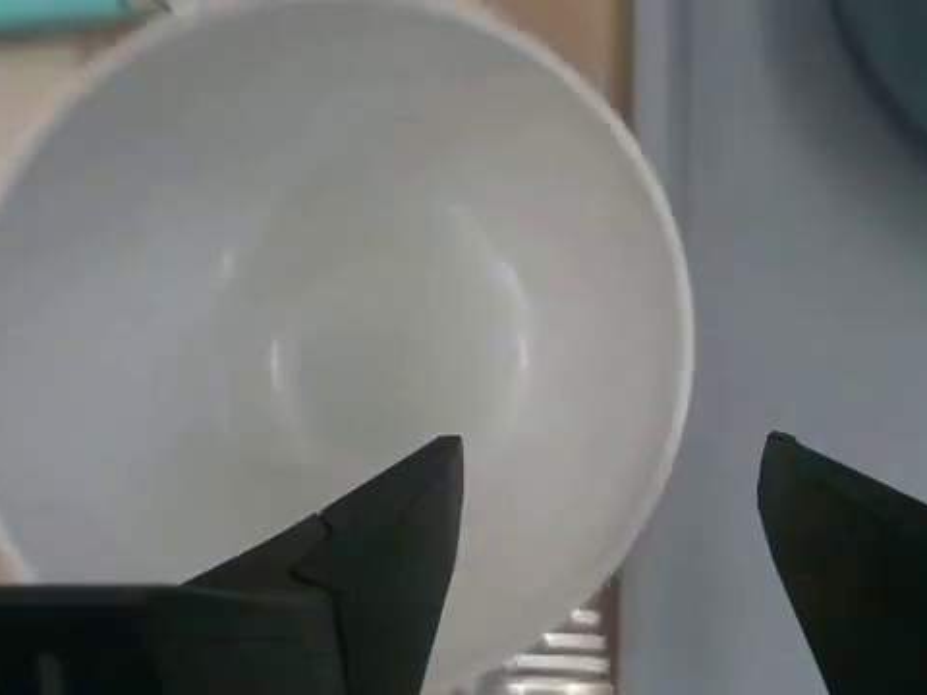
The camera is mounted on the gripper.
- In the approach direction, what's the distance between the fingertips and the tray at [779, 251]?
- About 10.7 cm, forward only.
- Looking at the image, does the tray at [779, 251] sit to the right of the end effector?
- Yep.
